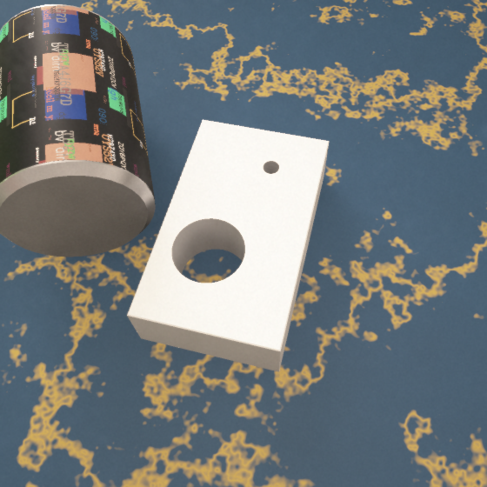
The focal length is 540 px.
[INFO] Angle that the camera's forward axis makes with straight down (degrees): 30
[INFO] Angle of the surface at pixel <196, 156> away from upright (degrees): 90
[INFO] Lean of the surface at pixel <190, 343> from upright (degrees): 0
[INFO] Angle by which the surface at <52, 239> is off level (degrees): 90
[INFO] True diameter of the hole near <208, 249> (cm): 3
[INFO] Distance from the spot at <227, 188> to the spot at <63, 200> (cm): 8
